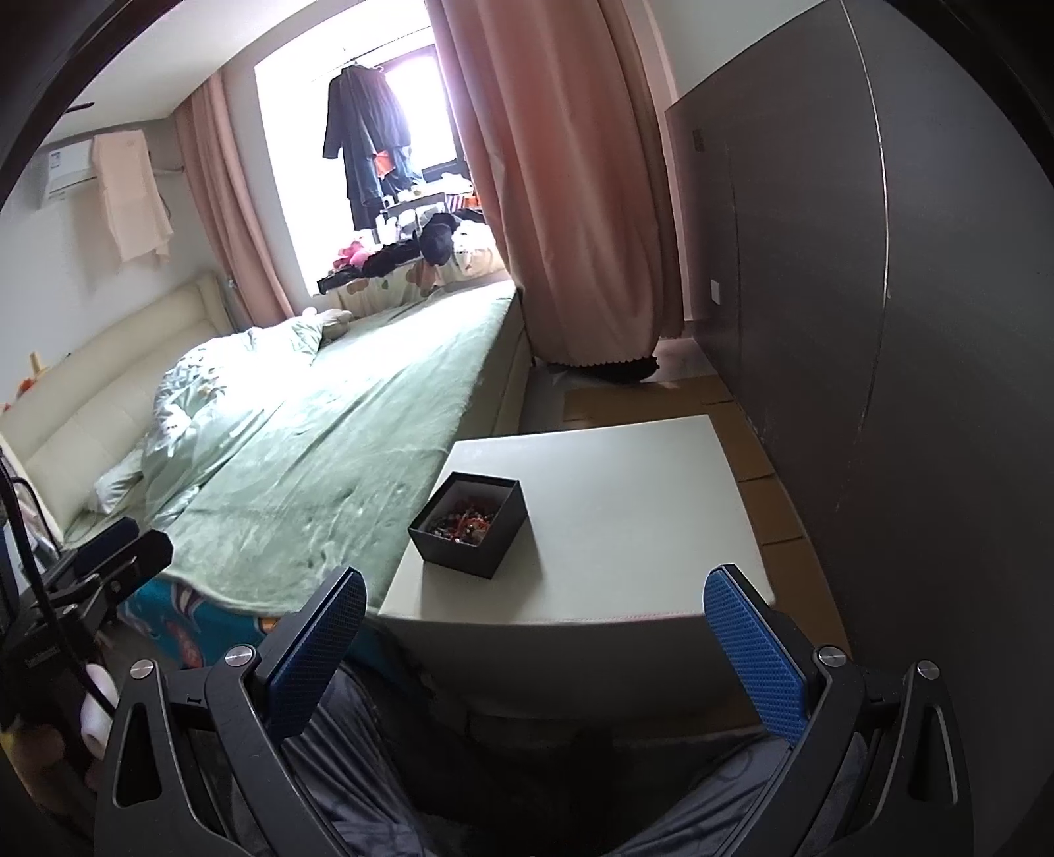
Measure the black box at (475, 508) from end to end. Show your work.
True size ~ 13.1 cm
Opposite edges: (443, 565), (493, 477)
Apparent size = sqrt((493 - 443)**2 + (565 - 477)**2) = 101 px
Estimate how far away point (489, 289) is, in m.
1.73
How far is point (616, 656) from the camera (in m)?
0.40
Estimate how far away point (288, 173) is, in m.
1.61
